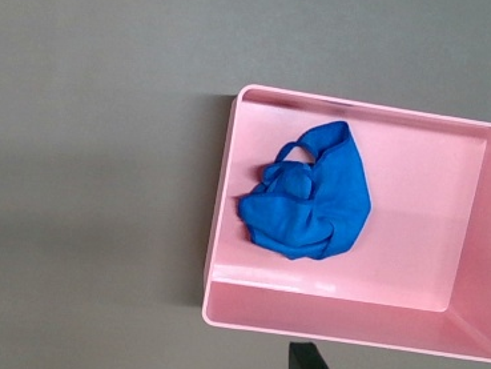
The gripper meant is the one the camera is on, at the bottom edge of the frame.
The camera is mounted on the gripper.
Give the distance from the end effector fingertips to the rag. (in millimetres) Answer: roughly 434 mm
